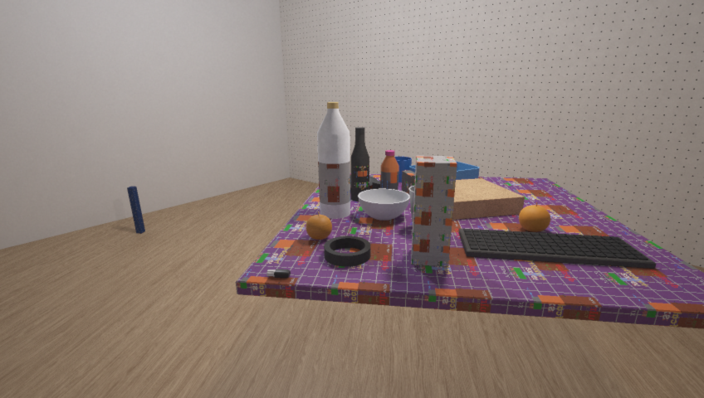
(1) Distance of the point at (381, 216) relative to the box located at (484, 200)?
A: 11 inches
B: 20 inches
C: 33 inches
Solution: A
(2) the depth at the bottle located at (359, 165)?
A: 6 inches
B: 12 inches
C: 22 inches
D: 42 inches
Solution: D
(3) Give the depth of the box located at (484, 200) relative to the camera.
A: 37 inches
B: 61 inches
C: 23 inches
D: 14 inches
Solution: A
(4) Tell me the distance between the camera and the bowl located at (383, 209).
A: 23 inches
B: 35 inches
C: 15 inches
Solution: B
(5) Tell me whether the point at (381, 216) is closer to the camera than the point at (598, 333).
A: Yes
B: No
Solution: A
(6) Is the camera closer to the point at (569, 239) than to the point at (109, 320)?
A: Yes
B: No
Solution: A
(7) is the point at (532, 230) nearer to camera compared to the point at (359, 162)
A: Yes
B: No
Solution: A
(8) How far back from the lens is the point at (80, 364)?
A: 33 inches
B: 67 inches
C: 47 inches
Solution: B
